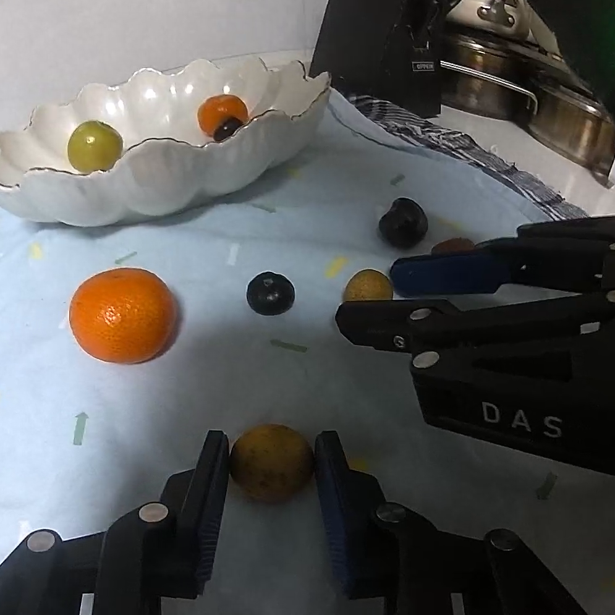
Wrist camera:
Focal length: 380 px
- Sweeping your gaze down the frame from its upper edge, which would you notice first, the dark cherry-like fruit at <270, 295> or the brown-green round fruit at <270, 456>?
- the dark cherry-like fruit
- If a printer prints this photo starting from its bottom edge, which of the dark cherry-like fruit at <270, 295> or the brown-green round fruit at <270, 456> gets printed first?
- the brown-green round fruit
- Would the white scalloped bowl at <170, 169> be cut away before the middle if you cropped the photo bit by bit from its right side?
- no
